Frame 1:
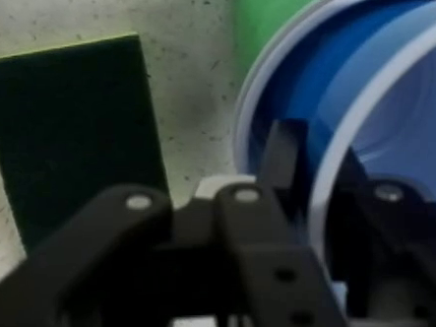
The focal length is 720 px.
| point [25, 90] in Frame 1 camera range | 0.293 meters |
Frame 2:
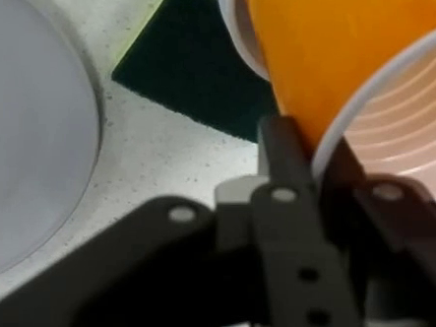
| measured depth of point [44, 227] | 0.465 meters |
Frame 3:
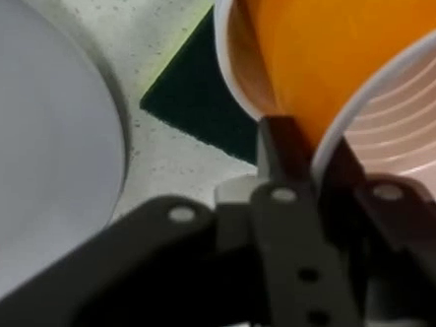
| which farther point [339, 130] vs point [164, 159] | point [164, 159] |
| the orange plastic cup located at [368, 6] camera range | 0.154 meters |
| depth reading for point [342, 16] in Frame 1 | 0.192 meters |
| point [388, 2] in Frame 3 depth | 0.150 meters |
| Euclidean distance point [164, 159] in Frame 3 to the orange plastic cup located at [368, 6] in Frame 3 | 0.267 meters |
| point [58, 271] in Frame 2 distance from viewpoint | 0.108 meters |
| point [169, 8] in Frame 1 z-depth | 0.301 meters |
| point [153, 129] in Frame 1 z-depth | 0.308 meters |
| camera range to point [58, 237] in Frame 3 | 0.434 meters |
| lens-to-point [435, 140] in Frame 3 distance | 0.215 meters |
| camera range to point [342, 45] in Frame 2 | 0.152 meters |
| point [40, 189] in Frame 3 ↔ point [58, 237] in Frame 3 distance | 0.040 meters |
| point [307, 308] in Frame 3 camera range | 0.094 meters |
